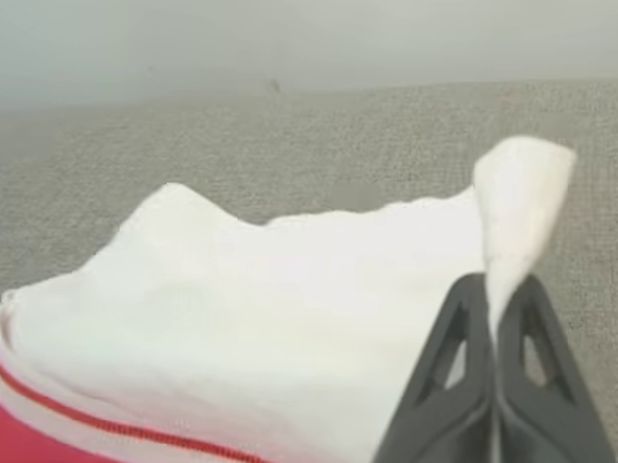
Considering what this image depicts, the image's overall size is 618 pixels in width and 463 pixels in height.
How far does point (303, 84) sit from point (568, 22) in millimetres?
198

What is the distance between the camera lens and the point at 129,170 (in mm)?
349

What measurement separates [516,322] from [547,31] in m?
0.425

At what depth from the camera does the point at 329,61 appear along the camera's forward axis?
536mm

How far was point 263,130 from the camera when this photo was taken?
13.78 inches

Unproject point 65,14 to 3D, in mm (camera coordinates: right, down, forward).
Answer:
(-163, -151, 579)

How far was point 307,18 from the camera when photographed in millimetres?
519

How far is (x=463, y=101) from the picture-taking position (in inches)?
13.07

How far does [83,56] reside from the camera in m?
0.599

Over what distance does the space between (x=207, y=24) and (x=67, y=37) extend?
0.110m

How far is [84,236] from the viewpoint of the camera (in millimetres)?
314

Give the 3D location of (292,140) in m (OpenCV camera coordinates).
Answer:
(-0.006, -0.040, 0.336)

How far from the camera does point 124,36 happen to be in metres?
0.577

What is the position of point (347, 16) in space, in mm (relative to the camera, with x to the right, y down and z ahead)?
(27, -145, 509)

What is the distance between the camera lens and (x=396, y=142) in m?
0.312

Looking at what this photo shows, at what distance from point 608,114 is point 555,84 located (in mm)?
42
